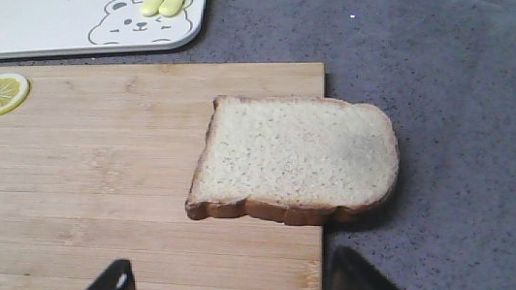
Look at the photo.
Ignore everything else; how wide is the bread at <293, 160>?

Approximately 0.135m.

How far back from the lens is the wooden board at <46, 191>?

Somewhere near 0.363m.

